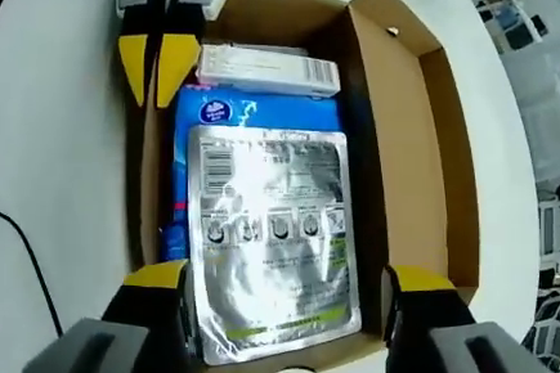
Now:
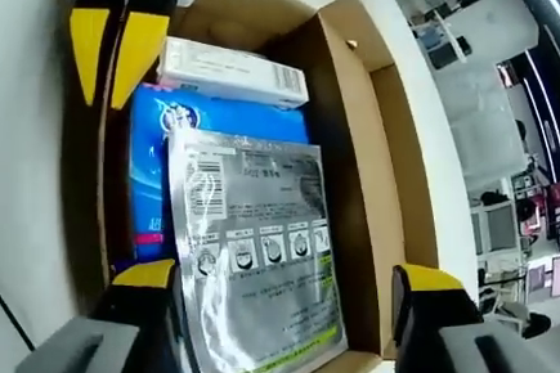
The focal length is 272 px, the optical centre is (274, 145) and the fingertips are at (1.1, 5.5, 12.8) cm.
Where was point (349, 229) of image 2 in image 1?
[365, 214]
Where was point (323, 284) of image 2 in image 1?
[333, 265]
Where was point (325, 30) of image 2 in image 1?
[355, 22]
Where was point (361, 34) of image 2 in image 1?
[400, 21]
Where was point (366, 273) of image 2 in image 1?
[377, 258]
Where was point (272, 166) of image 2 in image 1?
[284, 153]
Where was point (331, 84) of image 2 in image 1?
[360, 74]
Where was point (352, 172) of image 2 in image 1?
[374, 158]
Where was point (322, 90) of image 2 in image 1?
[353, 80]
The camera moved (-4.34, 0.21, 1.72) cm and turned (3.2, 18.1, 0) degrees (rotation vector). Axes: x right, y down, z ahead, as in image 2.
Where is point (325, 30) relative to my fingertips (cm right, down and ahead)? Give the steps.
Same point in image 1: (355, 22)
Lens distortion: too large to triangulate
Depth ≈ 21.7 cm
Right of the camera ≈ 4.4 cm
Down from the camera ≈ -10.0 cm
Offset = (right, down, depth) − fingertips = (4.4, -10.0, 21.7) − (1.1, 5.5, 12.8) = (3.3, -15.5, 8.9) cm
Between the fingers? no
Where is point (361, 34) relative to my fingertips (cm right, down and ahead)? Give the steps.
Same point in image 1: (400, 21)
Lens distortion: too large to triangulate
Depth ≈ 26.2 cm
Right of the camera ≈ 9.3 cm
Down from the camera ≈ -11.9 cm
Offset = (right, down, depth) − fingertips = (9.3, -11.9, 26.2) − (1.1, 5.5, 12.8) = (8.2, -17.4, 13.4) cm
Between the fingers? no
